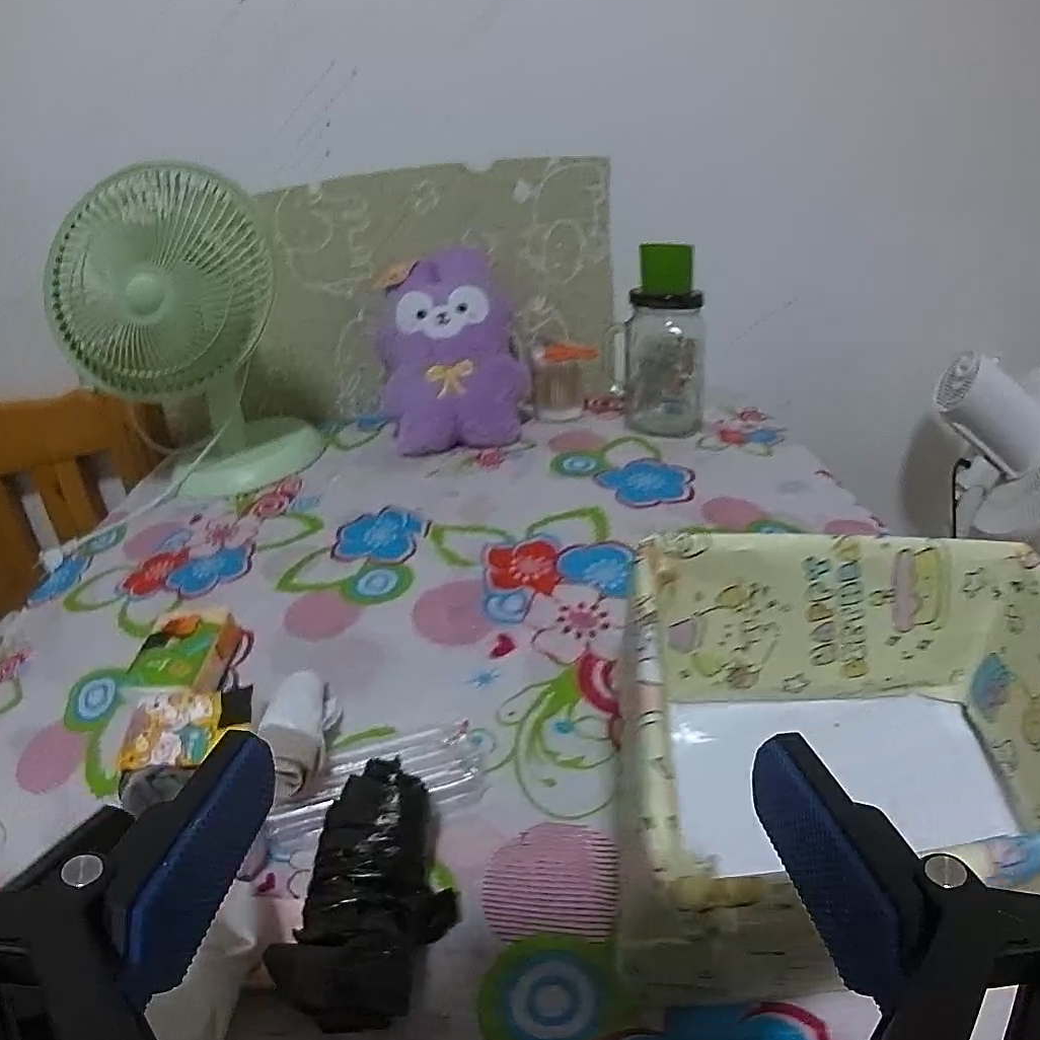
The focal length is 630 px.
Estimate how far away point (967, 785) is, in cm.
21.7
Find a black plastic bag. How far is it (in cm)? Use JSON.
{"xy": [373, 911], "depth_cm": 18.6}
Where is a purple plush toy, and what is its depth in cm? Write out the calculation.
Position in the image: (457, 385)
Edges: (381, 356), (510, 343)
Span in the image = sqrt((510 - 381)^2 + (356 - 343)^2) = 130 px
Real span ≈ 12.7 cm
Depth = focal length * real span / span in the image = 630 * 12.7 / 130 = 61.5 cm
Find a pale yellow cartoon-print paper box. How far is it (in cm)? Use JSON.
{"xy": [975, 623], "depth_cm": 23.5}
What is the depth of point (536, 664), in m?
0.330
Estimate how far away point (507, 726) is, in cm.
29.4
